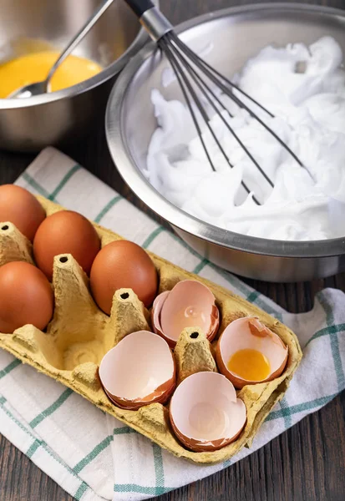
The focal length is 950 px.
Would the beaten egg yolk seen at x=250, y=365 go between two walls 1 centimetre apart?
Answer:
No
Quick one: is the eggshell half seen at x=139, y=371 under 2 centimetres wide?
Answer:
No
How far into the scene is the brown egg seen at x=123, y=274, counting from the camera, in cm?
Answer:
60.6
Depth reading at the beaten egg yolk seen at x=250, y=365, in cm?
Answer:
59.2
Can I get the width of the brown egg seen at x=123, y=274, in cm?
Answer:
4.2
